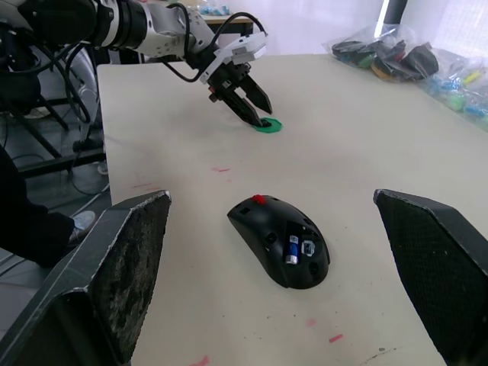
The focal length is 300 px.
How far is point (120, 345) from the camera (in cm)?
6.3
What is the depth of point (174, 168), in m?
0.370
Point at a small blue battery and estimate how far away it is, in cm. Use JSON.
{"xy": [292, 248], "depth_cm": 24.6}
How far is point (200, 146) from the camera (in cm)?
41.4
